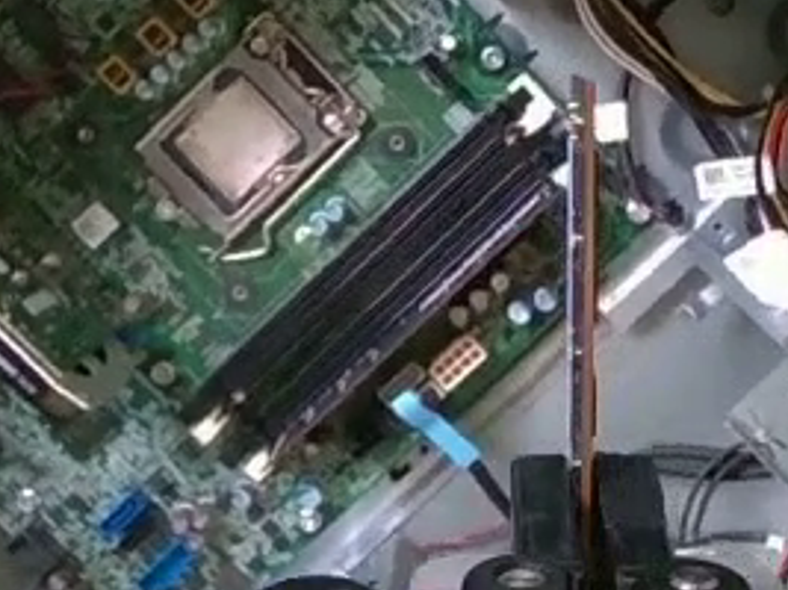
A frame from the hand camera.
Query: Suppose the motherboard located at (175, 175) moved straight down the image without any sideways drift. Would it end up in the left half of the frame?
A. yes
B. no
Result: A
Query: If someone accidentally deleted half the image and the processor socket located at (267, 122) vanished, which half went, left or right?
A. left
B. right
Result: A
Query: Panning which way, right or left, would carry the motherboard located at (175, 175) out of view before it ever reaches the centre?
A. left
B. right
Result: B
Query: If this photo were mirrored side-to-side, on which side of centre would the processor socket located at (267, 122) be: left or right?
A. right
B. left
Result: A
